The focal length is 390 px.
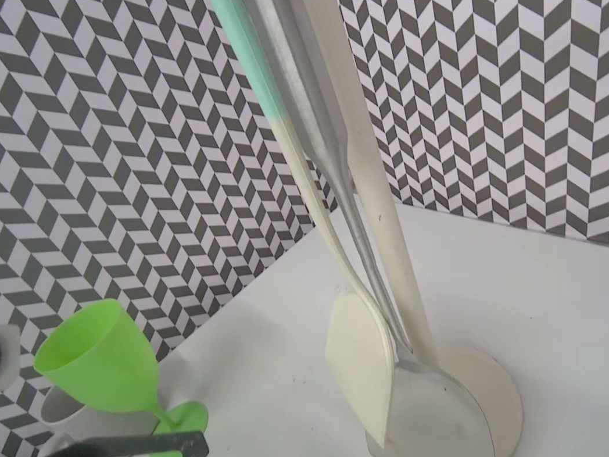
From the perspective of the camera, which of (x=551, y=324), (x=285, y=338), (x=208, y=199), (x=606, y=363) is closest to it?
(x=606, y=363)

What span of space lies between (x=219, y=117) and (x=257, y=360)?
35.8cm

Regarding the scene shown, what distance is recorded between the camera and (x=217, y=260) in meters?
0.68

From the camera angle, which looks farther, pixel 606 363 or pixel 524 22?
pixel 524 22

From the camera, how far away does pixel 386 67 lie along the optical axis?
53.9 centimetres

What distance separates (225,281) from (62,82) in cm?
36.1

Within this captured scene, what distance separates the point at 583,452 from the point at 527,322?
0.13 meters

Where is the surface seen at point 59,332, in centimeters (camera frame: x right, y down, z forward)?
(-25.7, 10.3, 41.4)

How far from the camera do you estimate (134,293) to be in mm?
598

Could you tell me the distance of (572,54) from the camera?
0.37 meters

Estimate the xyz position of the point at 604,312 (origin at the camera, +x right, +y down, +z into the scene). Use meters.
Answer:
(0.302, 0.079, 0.377)

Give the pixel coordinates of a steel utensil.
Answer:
(439,415)

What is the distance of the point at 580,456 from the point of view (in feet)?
0.94

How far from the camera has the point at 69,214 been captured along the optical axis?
1.708 ft

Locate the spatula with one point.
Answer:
[359, 366]

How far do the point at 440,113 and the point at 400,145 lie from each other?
92 mm

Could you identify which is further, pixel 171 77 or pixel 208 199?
pixel 208 199

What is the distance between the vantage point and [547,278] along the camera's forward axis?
43.1cm

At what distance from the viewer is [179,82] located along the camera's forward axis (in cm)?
58.2
